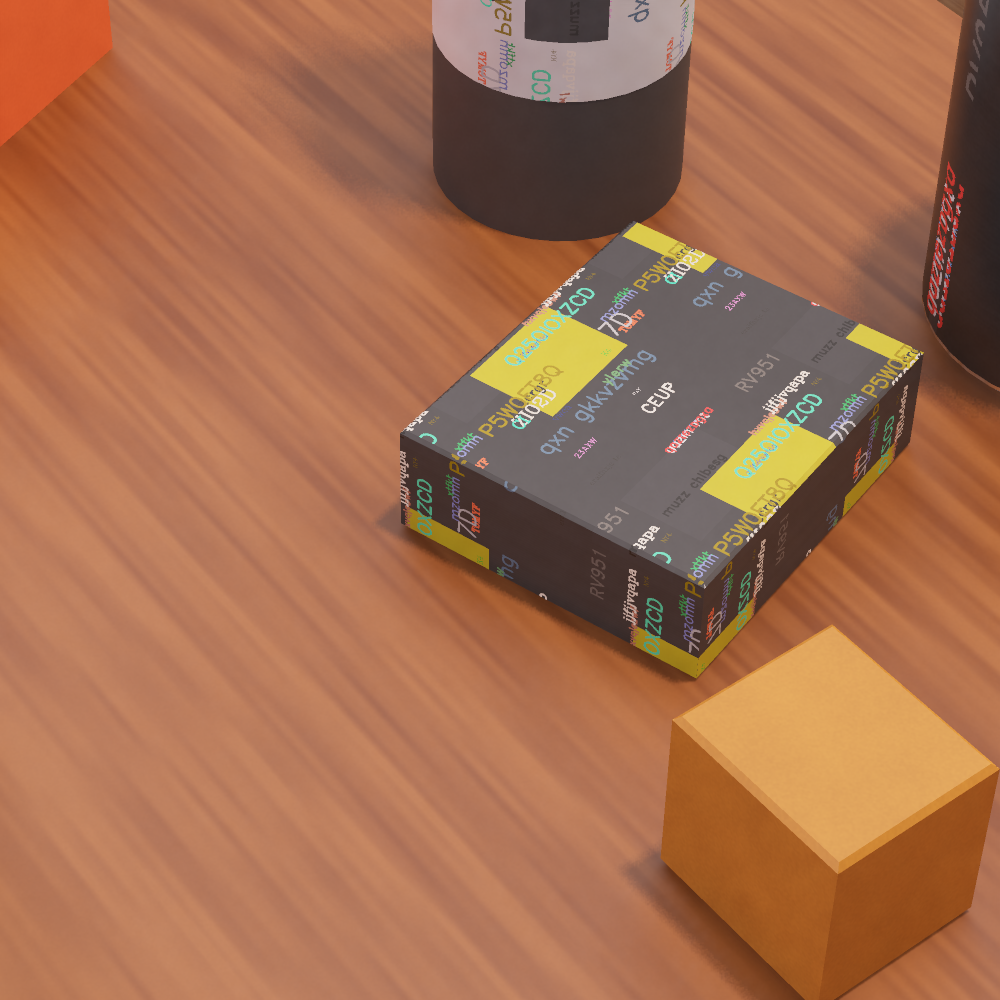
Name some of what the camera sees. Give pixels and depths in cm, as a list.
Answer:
- block (825, 814): 49.7 cm

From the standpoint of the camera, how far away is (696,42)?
0.729 meters

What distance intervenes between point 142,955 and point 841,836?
0.426ft

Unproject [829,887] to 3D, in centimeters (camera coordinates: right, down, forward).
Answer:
(5.6, 6.6, 49.4)

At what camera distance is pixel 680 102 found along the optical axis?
667mm

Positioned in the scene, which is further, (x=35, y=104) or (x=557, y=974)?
(x=35, y=104)

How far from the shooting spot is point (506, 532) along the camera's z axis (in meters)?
0.584

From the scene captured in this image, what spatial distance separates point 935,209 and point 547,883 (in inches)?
7.38

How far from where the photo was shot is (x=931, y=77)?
0.720 meters

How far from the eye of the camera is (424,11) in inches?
29.03

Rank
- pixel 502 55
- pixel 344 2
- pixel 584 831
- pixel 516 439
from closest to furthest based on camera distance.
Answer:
pixel 584 831
pixel 516 439
pixel 502 55
pixel 344 2

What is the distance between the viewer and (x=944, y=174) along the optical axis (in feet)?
2.046

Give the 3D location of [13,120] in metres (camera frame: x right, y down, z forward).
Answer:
(-0.117, -0.091, 0.696)

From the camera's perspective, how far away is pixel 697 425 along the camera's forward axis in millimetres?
588

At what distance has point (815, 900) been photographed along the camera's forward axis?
500 millimetres

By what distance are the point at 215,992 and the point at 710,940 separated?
91mm

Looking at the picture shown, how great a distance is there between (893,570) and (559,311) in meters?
0.089

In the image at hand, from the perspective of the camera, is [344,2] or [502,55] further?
[344,2]
